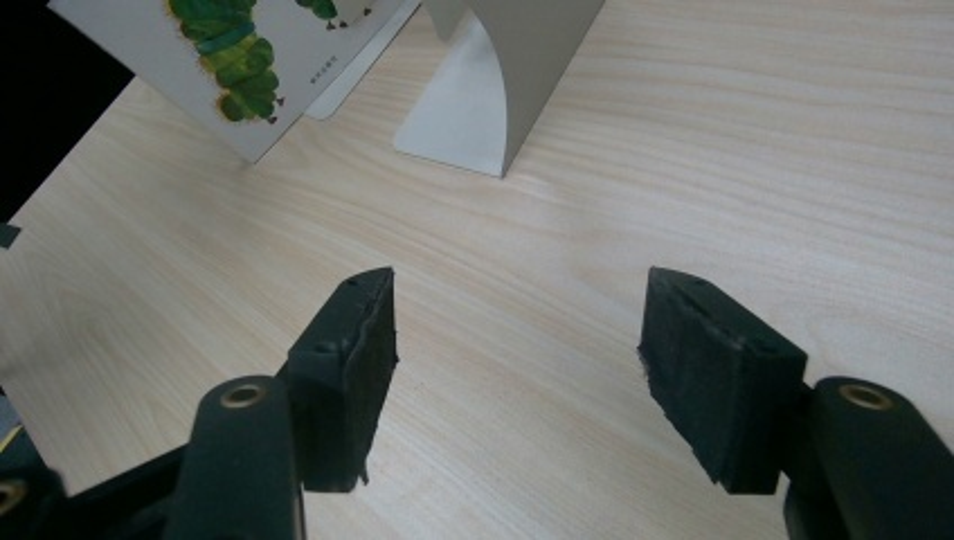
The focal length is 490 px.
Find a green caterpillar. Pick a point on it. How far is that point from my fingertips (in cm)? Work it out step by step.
Where the fingertips would meet: at (514, 298), depth ≈ 11.2 cm
Green caterpillar: at (237, 55), depth ≈ 30.6 cm
Forward = object depth - fingertip depth = 30.6 - 11.2 = 19.4 cm
Right of the fingertips ≈ -15.9 cm
Down from the fingertips ≈ -14.2 cm
Distance = √(forward² + right² + down²) = √(19.4² + (-15.9)² + (-14.2)²) = 28.8 cm
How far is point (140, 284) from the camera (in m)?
0.34
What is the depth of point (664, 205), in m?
0.22
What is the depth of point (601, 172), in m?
0.24
